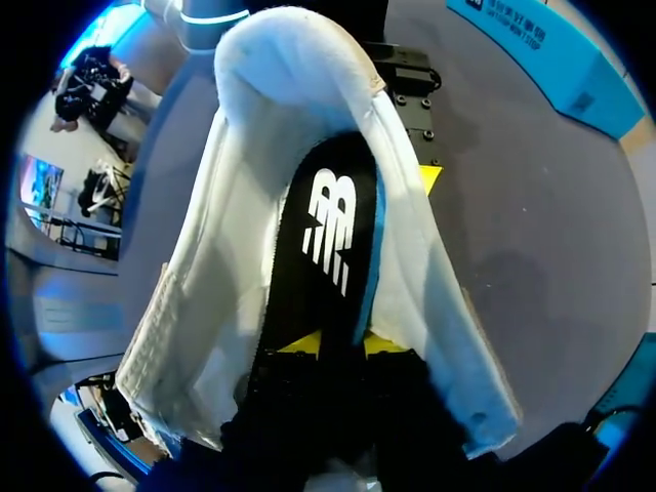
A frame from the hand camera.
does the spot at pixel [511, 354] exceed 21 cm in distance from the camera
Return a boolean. false
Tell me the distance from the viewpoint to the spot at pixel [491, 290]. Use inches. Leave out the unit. 4.8
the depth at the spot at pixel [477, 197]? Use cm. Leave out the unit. 13.1
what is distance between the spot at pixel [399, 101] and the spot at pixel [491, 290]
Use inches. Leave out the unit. 5.2
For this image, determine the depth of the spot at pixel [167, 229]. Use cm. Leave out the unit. 17.2
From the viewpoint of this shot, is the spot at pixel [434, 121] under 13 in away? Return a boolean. true
